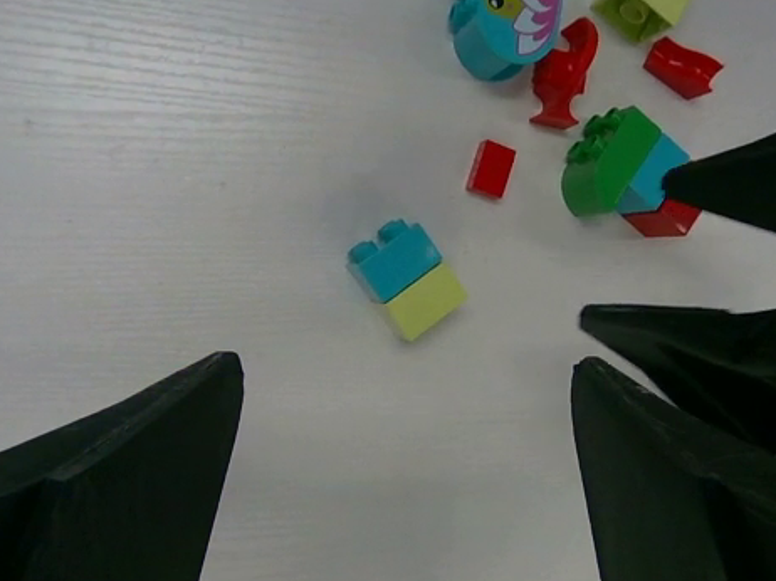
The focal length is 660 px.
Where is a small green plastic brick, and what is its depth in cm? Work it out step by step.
Pixel: (618, 141)
Edge pixels: (571, 212), (636, 108)
Apparent size = √((636 − 571)² + (212 − 108)²) = 123 px
Actual size ≈ 5.5 cm
Depth = focal length × actual size ÷ apparent size = 660 × 5.5 ÷ 123 = 29.5 cm
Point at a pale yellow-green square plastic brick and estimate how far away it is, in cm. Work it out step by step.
Pixel: (435, 296)
Edge pixels: (394, 325), (457, 280)
Apparent size = √((457 − 394)² + (325 − 280)²) = 77 px
Actual size ≈ 3.2 cm
Depth = focal length × actual size ÷ apparent size = 660 × 3.2 ÷ 77 = 27.4 cm
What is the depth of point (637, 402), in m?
0.111
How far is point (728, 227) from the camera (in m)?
0.348
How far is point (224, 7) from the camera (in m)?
0.274
